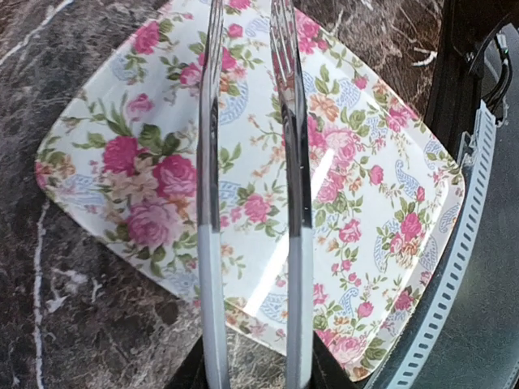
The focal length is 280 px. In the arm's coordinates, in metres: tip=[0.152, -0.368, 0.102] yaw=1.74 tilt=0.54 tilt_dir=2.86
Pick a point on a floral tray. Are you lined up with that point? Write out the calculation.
Floral tray: pixel (116, 161)
Spot straight below the gripper: (225, 287)
Error right in the image ≈ -0.069 m
Error up in the image ≈ 0.081 m
Image right, in the arm's axes = (cos(yaw), sin(yaw)) = (cos(1.74), sin(1.74)) = (-0.168, 0.986)
Image up, in the arm's axes = (-sin(yaw), cos(yaw)) = (-0.986, -0.168)
Move = error right · image right + error up · image up = -0.069 · (-0.168, 0.986) + 0.081 · (-0.986, -0.168) = (-0.068, -0.082) m
Goal = tip + move = (0.152, -0.368) + (-0.068, -0.082) = (0.084, -0.450) m
Length of the move = √((-0.068)² + (-0.082)²) = 0.107 m
Lined up (within 0.02 m)? 0.107 ≥ 0.02, so no
